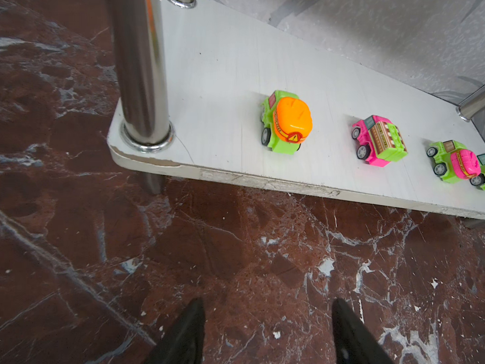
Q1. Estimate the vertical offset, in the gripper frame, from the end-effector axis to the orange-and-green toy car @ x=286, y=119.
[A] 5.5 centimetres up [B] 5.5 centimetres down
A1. [A]

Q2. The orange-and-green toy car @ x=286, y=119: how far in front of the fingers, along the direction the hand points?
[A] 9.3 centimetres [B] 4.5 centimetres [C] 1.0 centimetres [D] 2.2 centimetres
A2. [A]

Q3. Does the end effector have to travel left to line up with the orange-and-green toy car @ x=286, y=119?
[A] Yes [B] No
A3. [B]

